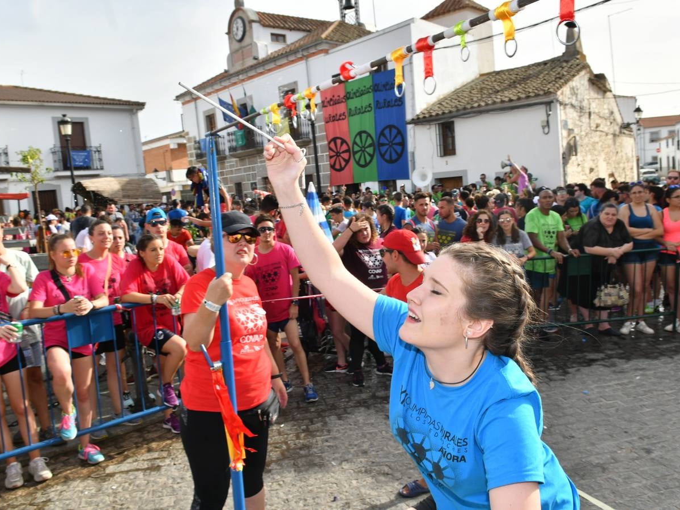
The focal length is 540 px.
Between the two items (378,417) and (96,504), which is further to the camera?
(378,417)

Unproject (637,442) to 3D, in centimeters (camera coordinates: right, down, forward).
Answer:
(225, 141, 407)

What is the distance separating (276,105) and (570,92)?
560 inches

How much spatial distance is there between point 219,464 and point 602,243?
18.8 feet

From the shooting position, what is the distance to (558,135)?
18144 mm

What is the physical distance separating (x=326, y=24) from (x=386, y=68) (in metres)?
12.4

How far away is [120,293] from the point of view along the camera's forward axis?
15.6 ft

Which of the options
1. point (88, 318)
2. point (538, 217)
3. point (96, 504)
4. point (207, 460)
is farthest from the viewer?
point (538, 217)

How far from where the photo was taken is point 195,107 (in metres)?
33.6

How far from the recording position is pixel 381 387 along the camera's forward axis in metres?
5.51

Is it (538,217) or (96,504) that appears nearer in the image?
(96,504)

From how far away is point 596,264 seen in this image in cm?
688

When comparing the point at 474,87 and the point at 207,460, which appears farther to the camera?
the point at 474,87

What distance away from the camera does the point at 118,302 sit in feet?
15.6

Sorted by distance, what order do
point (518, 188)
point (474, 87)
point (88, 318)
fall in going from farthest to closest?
point (474, 87)
point (518, 188)
point (88, 318)

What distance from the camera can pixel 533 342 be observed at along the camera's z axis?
6.47m

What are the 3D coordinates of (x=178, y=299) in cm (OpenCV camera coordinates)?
(-140, 38, 471)

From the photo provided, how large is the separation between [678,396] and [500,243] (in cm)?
243

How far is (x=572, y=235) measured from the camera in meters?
8.11

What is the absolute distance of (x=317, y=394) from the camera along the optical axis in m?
5.38

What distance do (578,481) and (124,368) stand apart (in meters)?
4.31

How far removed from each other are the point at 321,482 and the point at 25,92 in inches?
1410

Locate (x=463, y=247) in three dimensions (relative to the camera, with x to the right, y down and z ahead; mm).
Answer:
(383, -22, 1685)
